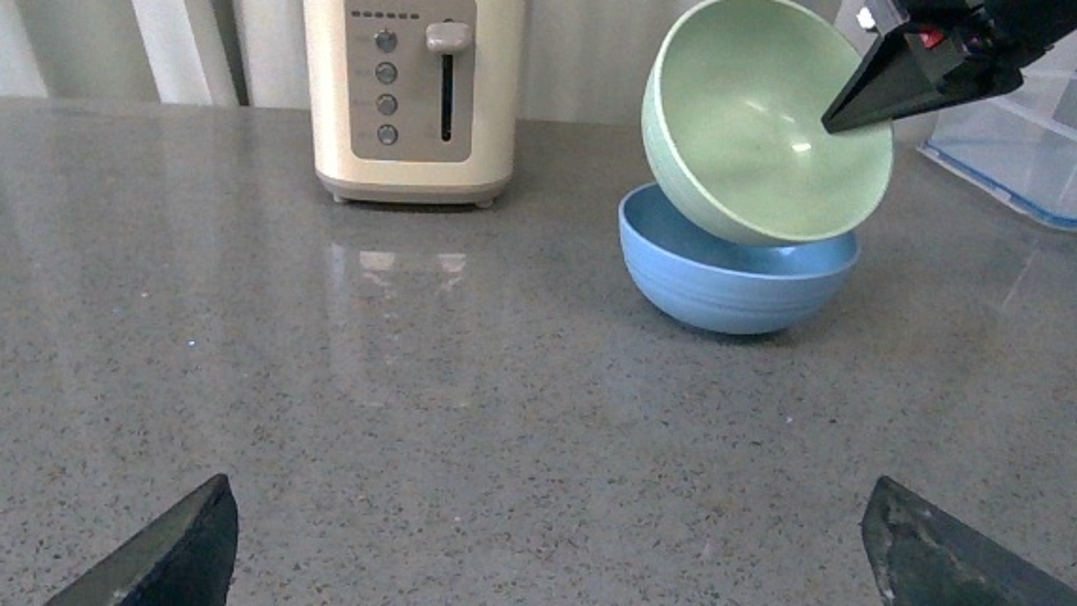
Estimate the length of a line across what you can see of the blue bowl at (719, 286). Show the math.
Actual size ≈ 11.5 cm
Opposite edges: (620, 241), (833, 294)
Size in the image = √((833 − 620)² + (294 − 241)²) = 219 px
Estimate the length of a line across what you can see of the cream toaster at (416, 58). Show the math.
Actual size ≈ 14.2 cm
Opposite edges: (308, 55), (519, 62)
Size in the image = √((519 − 308)² + (62 − 55)²) = 211 px
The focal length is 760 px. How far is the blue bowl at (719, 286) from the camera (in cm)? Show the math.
Depth = focal length × actual size ÷ size in the image = 760 × 11.5 ÷ 219 = 39.9 cm
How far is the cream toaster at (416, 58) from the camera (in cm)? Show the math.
Depth = focal length × actual size ÷ size in the image = 760 × 14.2 ÷ 211 = 51.1 cm
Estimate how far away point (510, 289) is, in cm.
47.1
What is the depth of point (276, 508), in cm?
30.7
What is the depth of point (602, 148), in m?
0.72
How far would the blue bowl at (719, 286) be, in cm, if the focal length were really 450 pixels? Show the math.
Depth = focal length × actual size ÷ size in the image = 450 × 11.5 ÷ 219 = 23.6 cm
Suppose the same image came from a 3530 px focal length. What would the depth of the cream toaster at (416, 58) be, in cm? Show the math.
Depth = focal length × actual size ÷ size in the image = 3530 × 14.2 ÷ 211 = 237.6 cm
